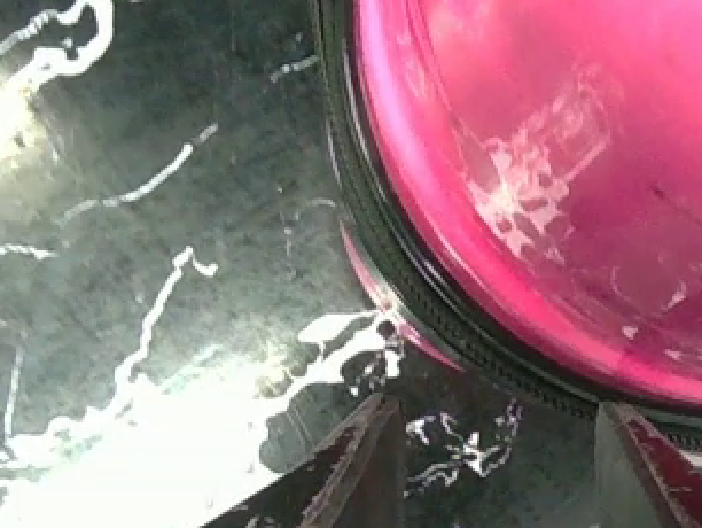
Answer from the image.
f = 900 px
Looking through the camera, the spot at pixel (269, 267) is about 0.284 meters away.
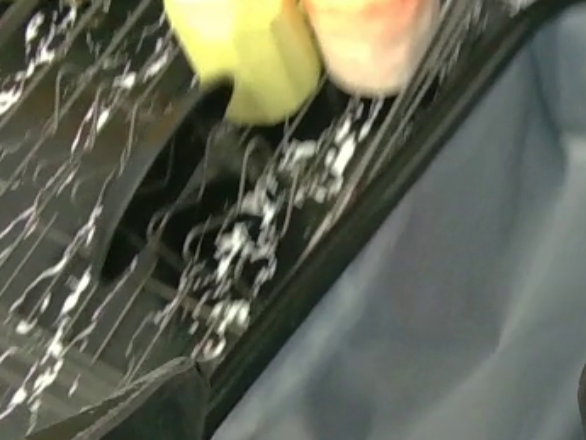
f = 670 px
Looking through the camera, the spot at pixel (28, 423) is about 0.457 meters away.
